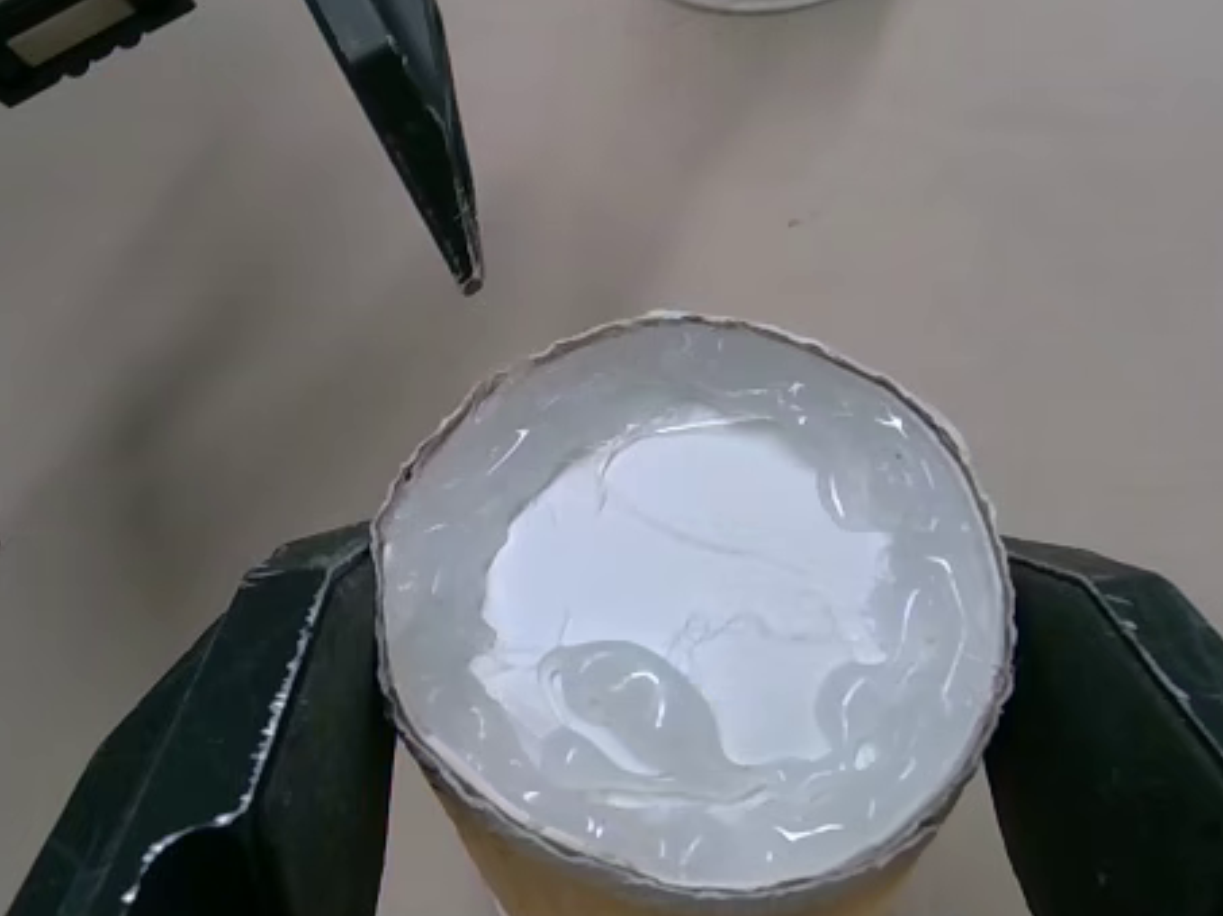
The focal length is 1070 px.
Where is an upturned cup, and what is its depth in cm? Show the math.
Pixel: (697, 606)
Edge pixels: (410, 463), (947, 811)
Apparent size = √((947 - 410)² + (811 - 463)²) = 640 px
Actual size ≈ 5.3 cm
Distance = focal length · actual size / apparent size = 1070 · 5.3 / 640 = 8.9 cm
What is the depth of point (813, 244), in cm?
21.6
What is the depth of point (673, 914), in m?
0.078
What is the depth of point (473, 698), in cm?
8.5
